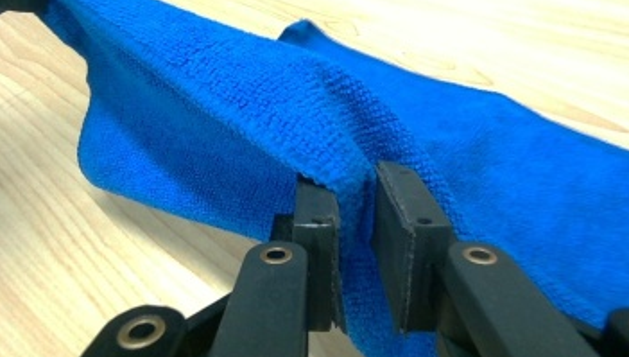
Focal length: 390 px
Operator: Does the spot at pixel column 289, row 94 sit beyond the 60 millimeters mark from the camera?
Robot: yes
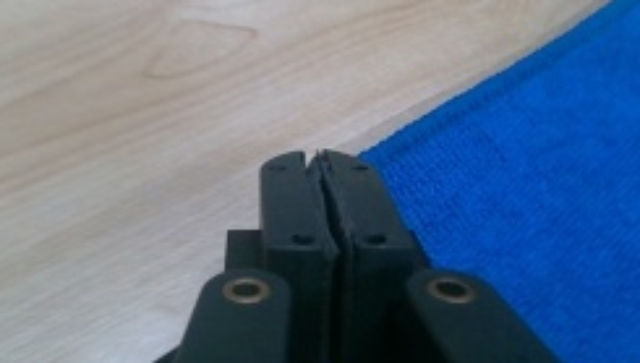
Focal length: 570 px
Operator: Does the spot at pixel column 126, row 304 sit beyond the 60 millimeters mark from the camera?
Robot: yes
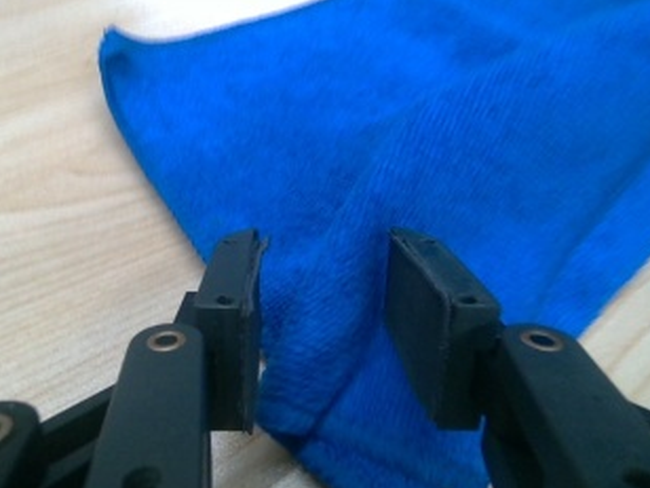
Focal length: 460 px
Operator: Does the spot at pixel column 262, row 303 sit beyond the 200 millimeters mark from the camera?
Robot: no
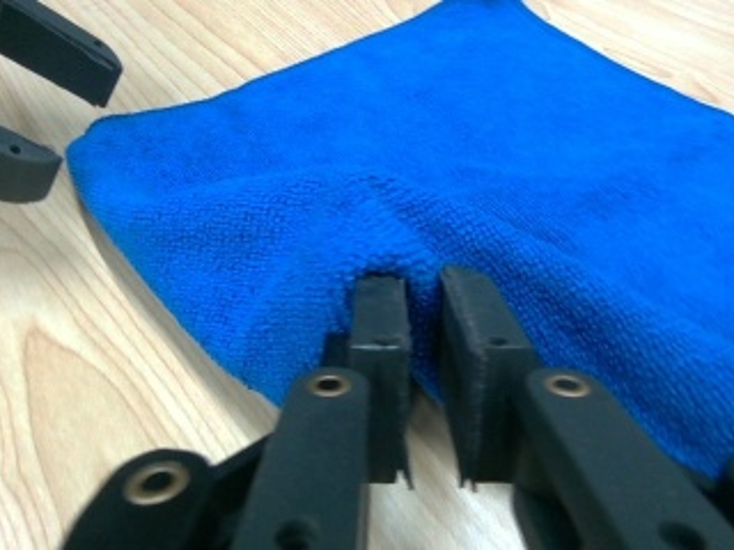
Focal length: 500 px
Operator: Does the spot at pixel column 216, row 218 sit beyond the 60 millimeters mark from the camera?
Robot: yes
